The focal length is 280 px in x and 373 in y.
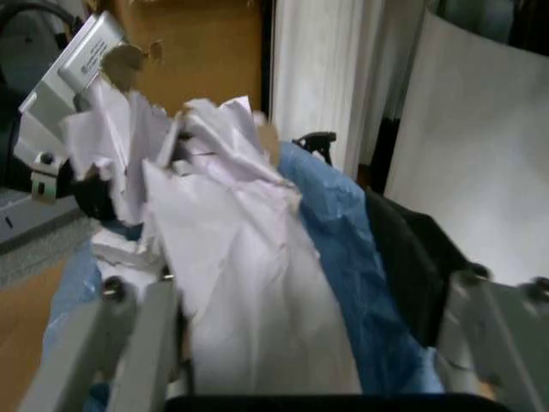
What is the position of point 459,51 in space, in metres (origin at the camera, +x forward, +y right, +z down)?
(0.376, 0.258, -0.162)

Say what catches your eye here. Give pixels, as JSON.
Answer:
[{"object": "crumpled white paper wad", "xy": [249, 275]}]

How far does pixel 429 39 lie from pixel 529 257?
0.283m

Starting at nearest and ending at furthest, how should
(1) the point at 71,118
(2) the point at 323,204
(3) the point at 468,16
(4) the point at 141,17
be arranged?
1. (1) the point at 71,118
2. (2) the point at 323,204
3. (3) the point at 468,16
4. (4) the point at 141,17

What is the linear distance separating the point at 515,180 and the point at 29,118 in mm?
504

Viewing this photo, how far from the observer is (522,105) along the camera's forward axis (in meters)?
0.329

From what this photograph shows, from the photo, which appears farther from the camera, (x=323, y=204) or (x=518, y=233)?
(x=518, y=233)

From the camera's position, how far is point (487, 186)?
0.385 metres

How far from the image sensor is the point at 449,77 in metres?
0.398

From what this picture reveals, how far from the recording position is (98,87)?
0.165 meters

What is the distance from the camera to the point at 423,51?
454 millimetres

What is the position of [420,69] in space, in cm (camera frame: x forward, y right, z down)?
(46.4, 25.2, -17.6)

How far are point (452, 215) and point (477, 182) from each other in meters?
0.056

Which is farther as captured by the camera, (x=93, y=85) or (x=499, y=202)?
(x=499, y=202)

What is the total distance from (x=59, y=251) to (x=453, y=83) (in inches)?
33.47

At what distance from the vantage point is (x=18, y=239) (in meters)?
0.636

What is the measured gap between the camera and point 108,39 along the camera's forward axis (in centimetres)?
16.4

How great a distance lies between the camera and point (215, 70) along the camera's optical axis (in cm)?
69.1
